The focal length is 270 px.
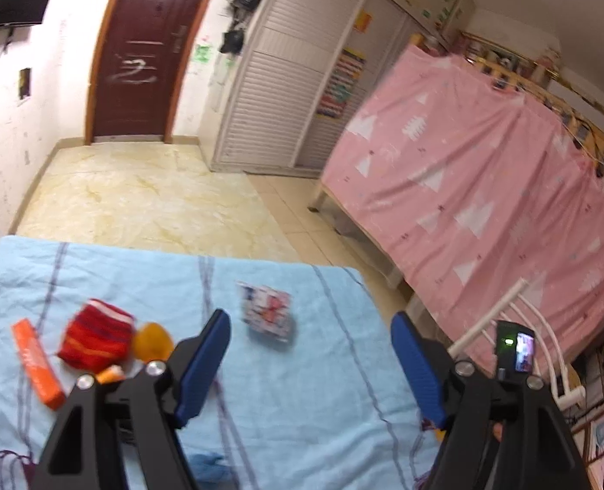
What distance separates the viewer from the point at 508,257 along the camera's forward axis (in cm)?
108.0

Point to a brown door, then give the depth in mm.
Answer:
(141, 55), 1522 mm

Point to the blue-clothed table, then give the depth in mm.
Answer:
(306,432), 210 mm

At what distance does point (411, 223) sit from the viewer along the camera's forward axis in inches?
57.01

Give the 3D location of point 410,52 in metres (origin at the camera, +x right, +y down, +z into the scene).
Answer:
(0.749, -1.369, 1.402)

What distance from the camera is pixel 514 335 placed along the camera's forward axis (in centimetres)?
20.1

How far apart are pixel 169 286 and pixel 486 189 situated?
1.48m

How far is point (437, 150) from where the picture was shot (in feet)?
4.40

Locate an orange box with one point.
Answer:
[37, 369]

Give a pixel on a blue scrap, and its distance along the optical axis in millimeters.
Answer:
[211, 466], 141 millimeters

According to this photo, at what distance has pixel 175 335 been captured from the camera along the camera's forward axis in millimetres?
241

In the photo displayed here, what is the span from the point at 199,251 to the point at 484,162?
1.63m

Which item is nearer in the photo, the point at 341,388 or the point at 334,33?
the point at 341,388

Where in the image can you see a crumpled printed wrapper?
[267,317]

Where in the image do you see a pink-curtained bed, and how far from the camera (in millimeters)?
[471, 168], 1209 millimeters

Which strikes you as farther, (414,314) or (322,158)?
(322,158)

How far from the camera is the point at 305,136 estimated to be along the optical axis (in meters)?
2.27

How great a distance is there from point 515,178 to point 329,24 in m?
1.74

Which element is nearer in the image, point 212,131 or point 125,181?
point 125,181

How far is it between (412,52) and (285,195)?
1.53 meters

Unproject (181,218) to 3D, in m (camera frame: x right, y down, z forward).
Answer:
(-0.741, -0.166, 1.520)

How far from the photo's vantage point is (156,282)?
0.913 feet

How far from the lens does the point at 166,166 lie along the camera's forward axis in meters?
1.90
